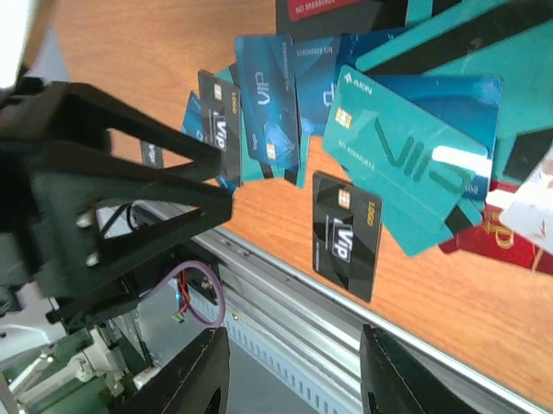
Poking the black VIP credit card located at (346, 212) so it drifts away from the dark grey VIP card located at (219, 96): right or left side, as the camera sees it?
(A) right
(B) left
(B) left

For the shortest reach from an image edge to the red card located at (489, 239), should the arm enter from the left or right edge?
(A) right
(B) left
(A) right

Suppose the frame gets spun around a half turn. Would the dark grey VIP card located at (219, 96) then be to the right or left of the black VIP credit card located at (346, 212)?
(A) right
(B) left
(A) right

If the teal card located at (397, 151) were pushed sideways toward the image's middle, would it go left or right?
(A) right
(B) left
(B) left

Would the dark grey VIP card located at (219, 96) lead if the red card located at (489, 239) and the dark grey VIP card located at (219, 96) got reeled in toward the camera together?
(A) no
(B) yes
(A) no

